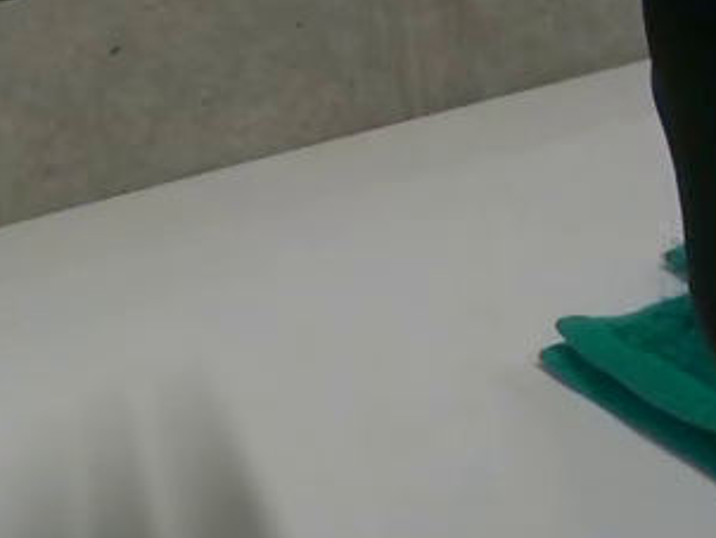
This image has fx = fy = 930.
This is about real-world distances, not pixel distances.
- Work out how far pixel (x=427, y=34) is from pixel (x=368, y=53).
- 0.048 m
- Give the depth of pixel (x=427, y=34) relative to the camera.
- 0.697 m
- Pixel (x=84, y=411) nearer to the lens than pixel (x=349, y=207)?
- yes
- In this picture, how far from the camera is pixel (x=81, y=105)?
- 0.635 m
- Give me the direct distance from pixel (x=349, y=207) to pixel (x=544, y=114).
- 0.195 m
- Guess how far pixel (x=368, y=53) is from the lens.
- 0.687 m
- What's the range from the camera to pixel (x=96, y=143)?
- 0.646 m
